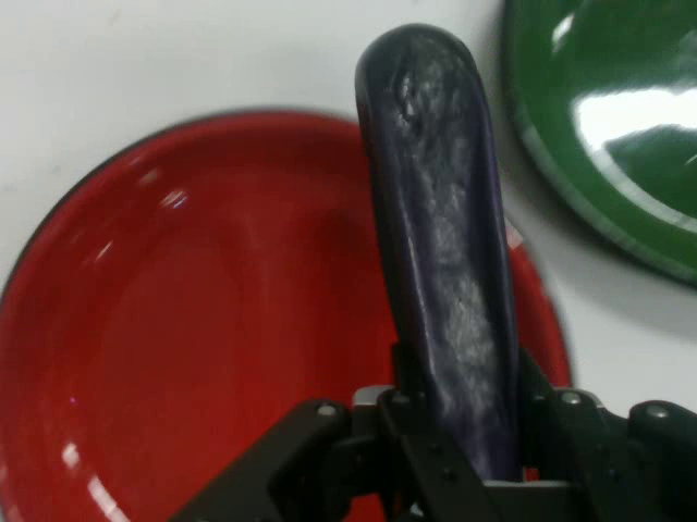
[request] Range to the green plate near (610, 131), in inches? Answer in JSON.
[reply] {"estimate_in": 12}
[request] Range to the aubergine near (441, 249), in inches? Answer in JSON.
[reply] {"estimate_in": 6}
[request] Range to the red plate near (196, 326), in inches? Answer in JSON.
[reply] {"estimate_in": 12}
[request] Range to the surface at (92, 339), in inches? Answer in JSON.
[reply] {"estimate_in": 12}
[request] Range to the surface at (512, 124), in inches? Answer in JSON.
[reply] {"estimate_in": 12}
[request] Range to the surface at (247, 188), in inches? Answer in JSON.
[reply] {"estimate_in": 12}
